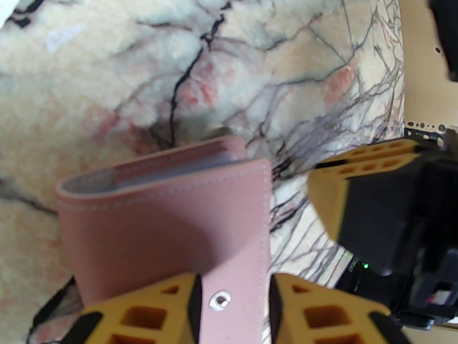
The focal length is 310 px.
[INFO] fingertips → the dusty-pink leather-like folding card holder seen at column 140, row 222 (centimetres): 3.3
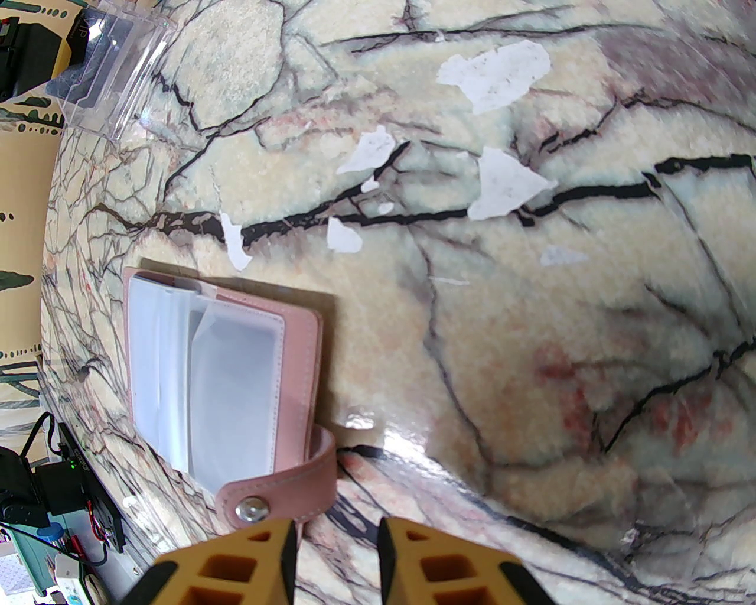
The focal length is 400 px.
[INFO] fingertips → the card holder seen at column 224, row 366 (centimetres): 8.3
